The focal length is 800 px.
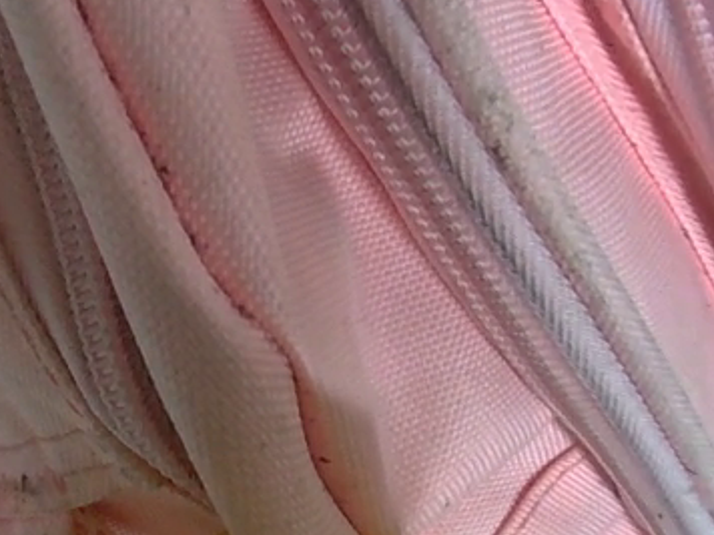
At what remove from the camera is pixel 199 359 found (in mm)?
66

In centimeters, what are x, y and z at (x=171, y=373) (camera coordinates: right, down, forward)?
(-1.6, 0.9, 6.7)

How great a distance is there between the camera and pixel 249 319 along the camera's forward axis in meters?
0.068

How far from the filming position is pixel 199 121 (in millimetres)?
63

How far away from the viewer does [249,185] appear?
0.215 ft

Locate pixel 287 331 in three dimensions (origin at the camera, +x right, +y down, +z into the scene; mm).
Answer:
(-6, 6, 70)

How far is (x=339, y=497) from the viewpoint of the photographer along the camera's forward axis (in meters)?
0.079

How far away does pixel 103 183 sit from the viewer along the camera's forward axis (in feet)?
0.203

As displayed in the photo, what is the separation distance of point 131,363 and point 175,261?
0.62 inches

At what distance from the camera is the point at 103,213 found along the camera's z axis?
63mm

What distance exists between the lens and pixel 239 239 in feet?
0.217

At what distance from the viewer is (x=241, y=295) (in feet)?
0.221

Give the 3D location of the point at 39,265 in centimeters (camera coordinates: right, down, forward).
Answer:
(-3.1, 0.0, 7.5)
